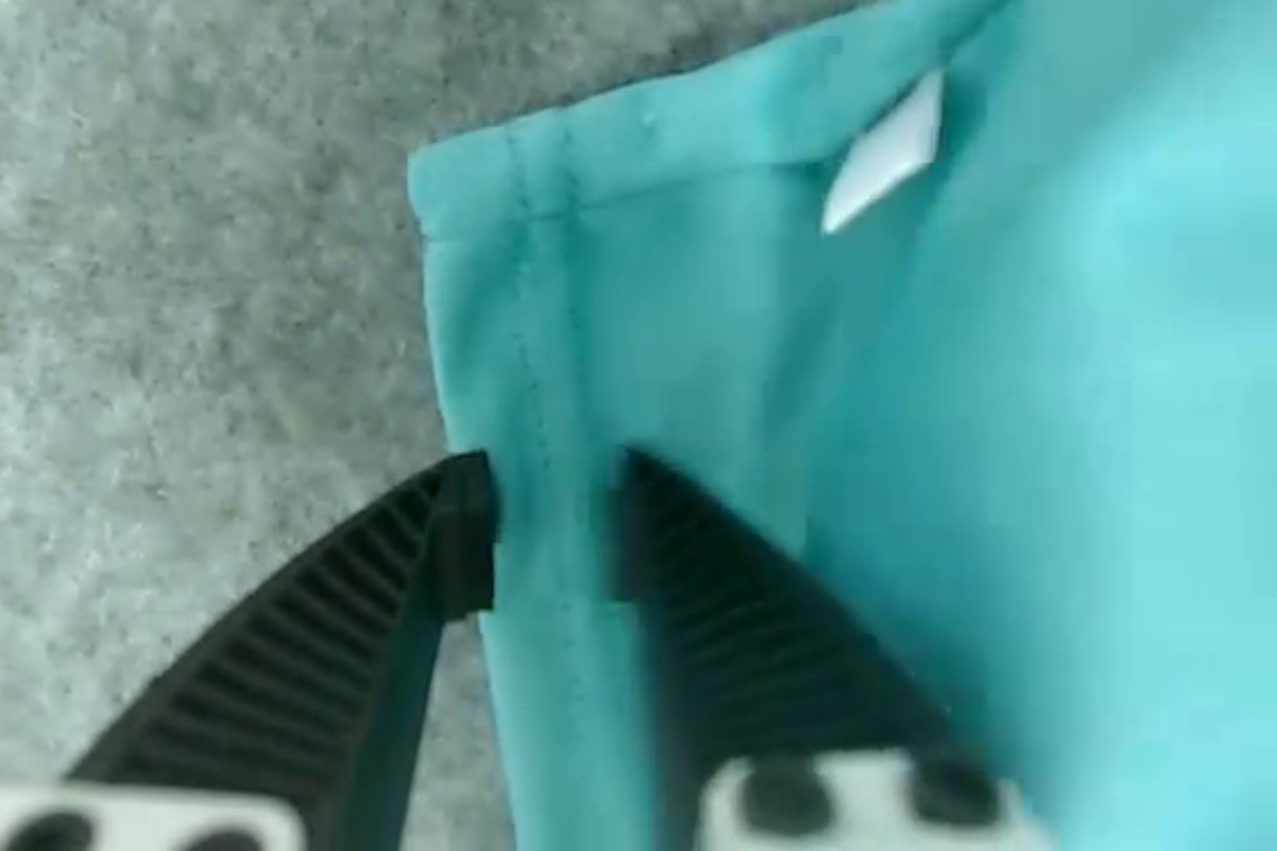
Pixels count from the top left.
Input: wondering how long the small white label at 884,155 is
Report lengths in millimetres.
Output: I'd put the small white label at 884,155 at 18 mm.
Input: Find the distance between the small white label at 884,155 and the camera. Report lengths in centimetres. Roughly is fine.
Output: Looks like 12 cm.
